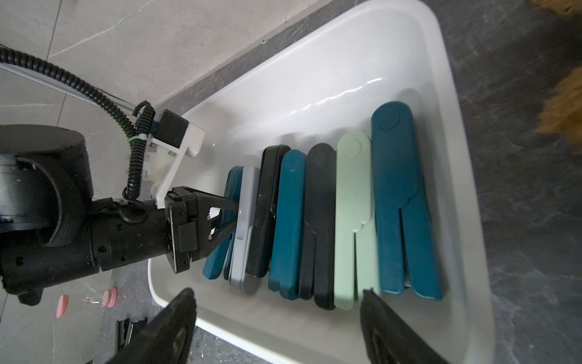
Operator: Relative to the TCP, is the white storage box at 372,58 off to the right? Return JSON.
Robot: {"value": true}
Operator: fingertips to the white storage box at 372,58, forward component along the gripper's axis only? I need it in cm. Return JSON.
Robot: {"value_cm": 14.2}
